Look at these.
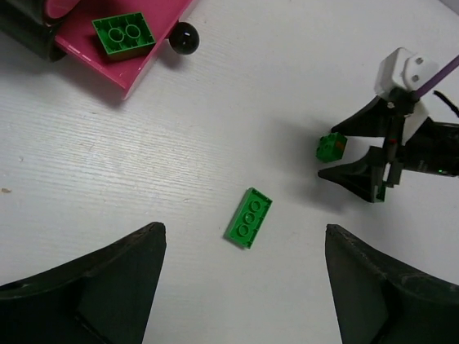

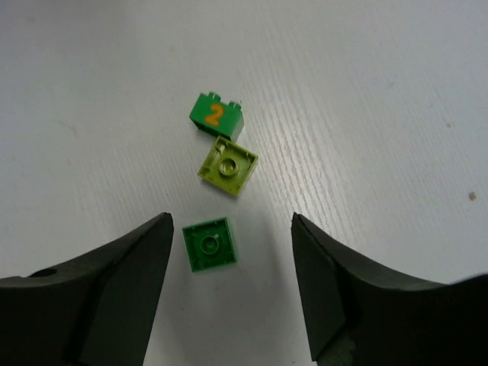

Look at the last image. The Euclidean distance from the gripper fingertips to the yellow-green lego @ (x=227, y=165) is 0.076 m.
